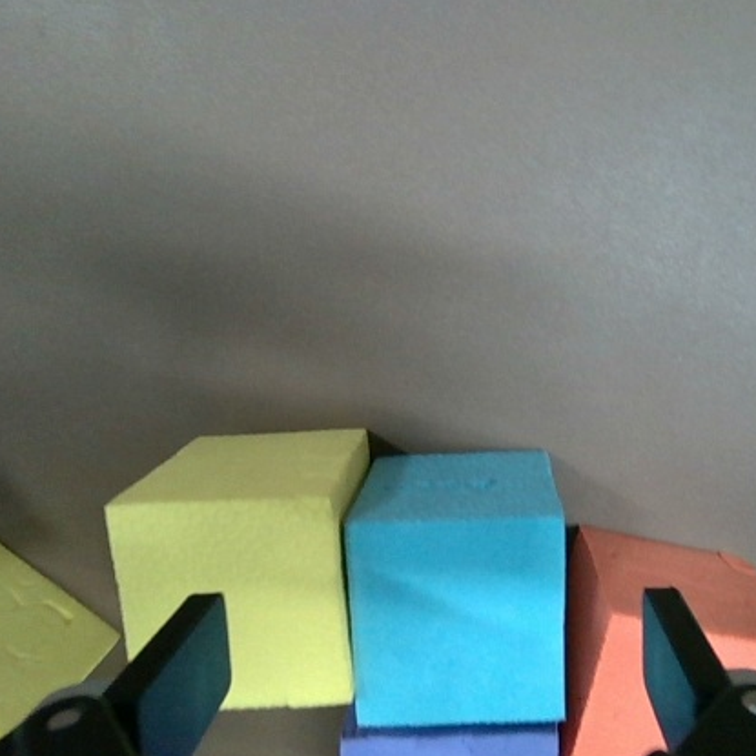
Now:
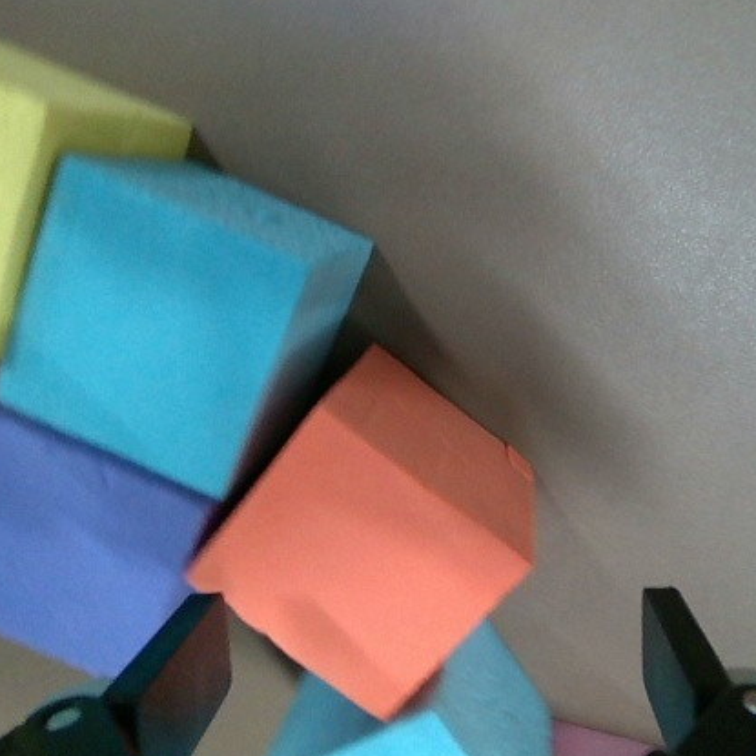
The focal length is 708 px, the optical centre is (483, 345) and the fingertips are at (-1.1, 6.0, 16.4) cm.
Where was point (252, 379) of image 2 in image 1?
[552, 618]
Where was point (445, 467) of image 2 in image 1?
[705, 605]
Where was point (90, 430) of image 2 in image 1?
[441, 716]
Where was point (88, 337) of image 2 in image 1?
[415, 648]
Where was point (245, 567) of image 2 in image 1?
out of view
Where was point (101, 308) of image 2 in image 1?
[417, 623]
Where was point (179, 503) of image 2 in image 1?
[533, 737]
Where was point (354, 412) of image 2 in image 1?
[624, 599]
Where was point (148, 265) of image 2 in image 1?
[440, 575]
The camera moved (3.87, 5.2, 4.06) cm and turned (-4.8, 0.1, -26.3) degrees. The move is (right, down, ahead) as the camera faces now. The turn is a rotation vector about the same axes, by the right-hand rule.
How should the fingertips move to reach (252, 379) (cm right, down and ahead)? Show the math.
In image 1: (552, 618)
Lens distortion: small
With the camera's turn undone = (552, 618) rotated by (4.8, -0.1, 26.3) degrees = (438, 556)
Parallax in x = 438 - 252 = 186 px
Pixels from centre = 438 - 483 = -45 px
Depth = (focal length * move right - pixels from centre * move ahead) / parallax = (708 * 3.87 - (-45) * 4.06) / 186 = (2739.96 - (-182.7)) / 186 = 2922.66 / 186 = 15.7 cm
Right of the camera = (x - centre x) * depth / focal length = (252 - 483) * 15.7 / 708 = -5.1 cm
Down from the camera = (y - centre y) * depth / focal length = (379 - 345) * 15.7 / 708 = 0.8 cm
From the fingertips = (right, down, depth) - fingertips = (-5.1, 0.8, 15.7) - (-1.1, 6.0, 16.4) = (-4.0, -5.2, -0.7) cm
Would the fingertips close on that exact spot? no
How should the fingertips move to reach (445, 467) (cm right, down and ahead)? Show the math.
In image 1: (705, 605)
Lens distortion: small
With the camera's turn undone = (705, 605) rotated by (4.8, -0.1, 26.3) degrees = (576, 609)
Parallax in y = 609 - 467 = 142 px
Pixels from centre = 609 - 345 = 264 px
Depth = (focal length * move down - pixels from centre * move ahead) / parallax = (708 * 5.2 - 264 * 4.06) / 142 = (3681.6 - 1071.84) / 142 = 2609.76 / 142 = 18.4 cm
Right of the camera = (x - centre x) * depth / focal length = (445 - 483) * 18.4 / 708 = -1.0 cm
Down from the camera = (y - centre y) * depth / focal length = (467 - 345) * 18.4 / 708 = 3.2 cm
From the fingertips = (right, down, depth) - fingertips = (-1.0, 3.2, 18.4) - (-1.1, 6.0, 16.4) = (0.1, -2.8, 2.0) cm
Would the fingertips close on that exact spot? no
